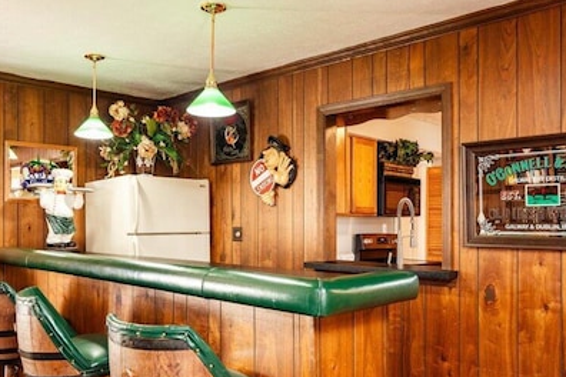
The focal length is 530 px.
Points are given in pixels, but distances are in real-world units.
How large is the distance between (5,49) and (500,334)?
3.36 metres

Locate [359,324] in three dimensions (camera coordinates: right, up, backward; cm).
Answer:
(27, -48, -186)

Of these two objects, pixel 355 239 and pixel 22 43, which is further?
pixel 355 239

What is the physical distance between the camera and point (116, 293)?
254cm

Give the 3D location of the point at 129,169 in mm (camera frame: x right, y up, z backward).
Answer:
(-1228, 151, -4189)

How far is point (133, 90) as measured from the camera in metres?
4.46

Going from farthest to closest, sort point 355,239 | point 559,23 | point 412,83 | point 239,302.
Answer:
point 355,239
point 412,83
point 559,23
point 239,302

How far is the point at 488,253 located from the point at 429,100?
3.12 ft

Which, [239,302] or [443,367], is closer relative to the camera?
[239,302]

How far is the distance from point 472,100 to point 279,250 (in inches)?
66.1

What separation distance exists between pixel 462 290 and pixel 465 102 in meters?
1.02

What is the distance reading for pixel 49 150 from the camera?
412cm

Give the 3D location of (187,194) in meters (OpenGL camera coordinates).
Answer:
(-0.76, -0.05, -4.18)

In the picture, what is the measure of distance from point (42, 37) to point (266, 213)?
1893 millimetres

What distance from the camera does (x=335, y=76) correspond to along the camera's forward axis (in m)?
3.56

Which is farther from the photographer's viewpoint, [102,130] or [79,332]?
[102,130]

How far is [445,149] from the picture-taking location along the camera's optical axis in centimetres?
302

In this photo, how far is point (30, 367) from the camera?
7.00 feet

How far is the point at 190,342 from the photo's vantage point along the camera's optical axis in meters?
1.54

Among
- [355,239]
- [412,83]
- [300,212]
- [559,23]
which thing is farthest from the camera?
[355,239]

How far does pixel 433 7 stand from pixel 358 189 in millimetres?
2039

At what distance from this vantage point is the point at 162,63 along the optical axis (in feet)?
12.1

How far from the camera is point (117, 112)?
393cm
